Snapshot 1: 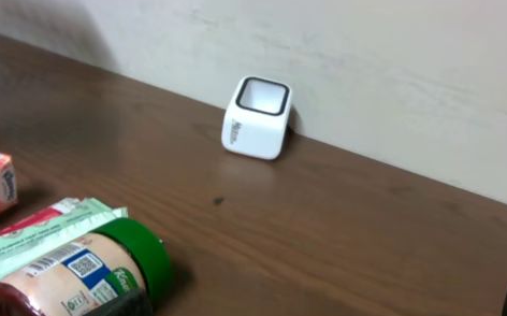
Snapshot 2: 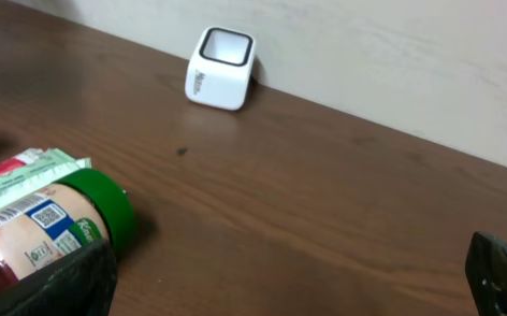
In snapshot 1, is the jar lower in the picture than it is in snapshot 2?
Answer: yes
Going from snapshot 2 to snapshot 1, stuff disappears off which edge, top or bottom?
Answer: bottom
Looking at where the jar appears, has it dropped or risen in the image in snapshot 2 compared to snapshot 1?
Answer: risen
